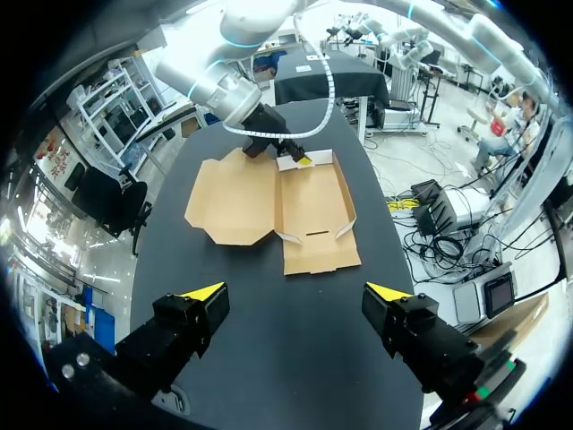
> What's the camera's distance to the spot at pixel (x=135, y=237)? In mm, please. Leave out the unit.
1391
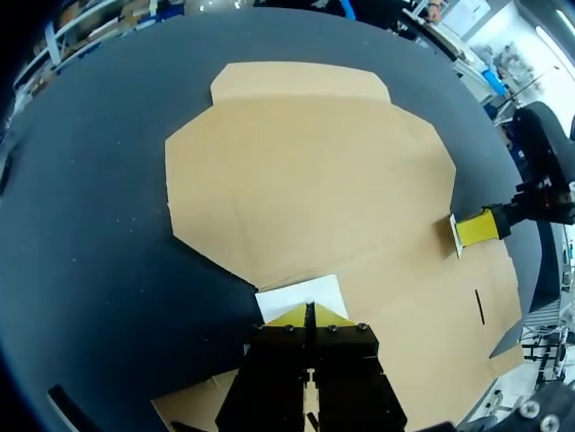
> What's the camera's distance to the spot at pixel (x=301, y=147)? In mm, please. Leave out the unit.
152
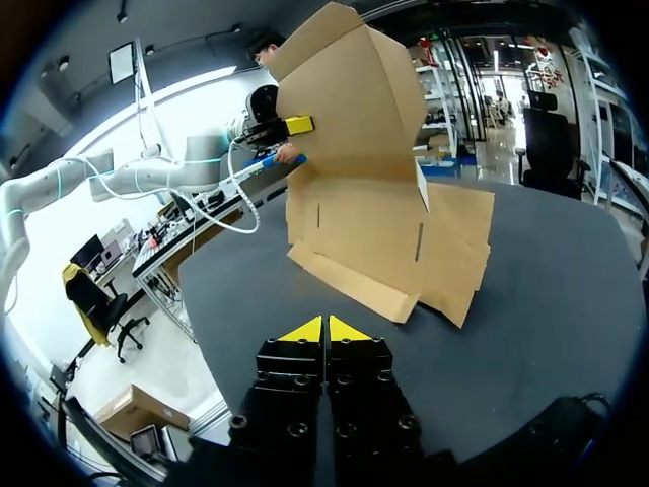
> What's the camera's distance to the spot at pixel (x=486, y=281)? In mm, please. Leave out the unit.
221
